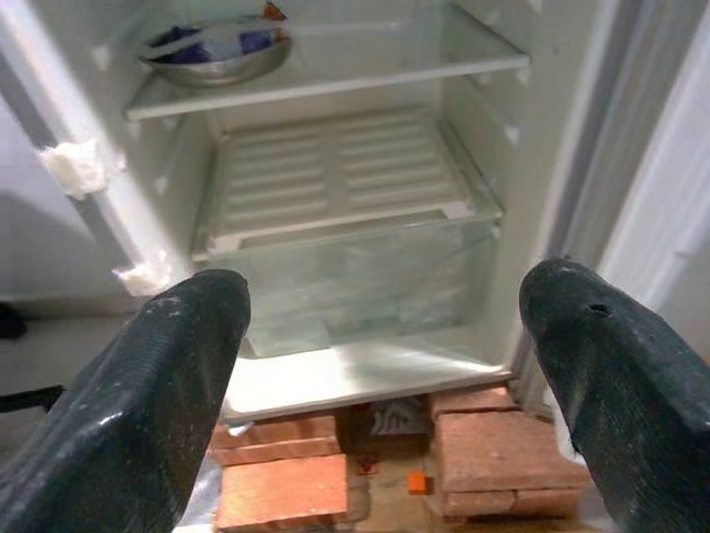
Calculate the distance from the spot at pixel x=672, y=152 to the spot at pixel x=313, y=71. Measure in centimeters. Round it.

About 30cm apart.

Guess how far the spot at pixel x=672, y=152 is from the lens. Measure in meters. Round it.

0.29m, roughly.

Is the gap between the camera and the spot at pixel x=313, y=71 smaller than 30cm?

no

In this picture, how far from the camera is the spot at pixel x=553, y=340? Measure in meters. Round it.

The depth is 0.09m.

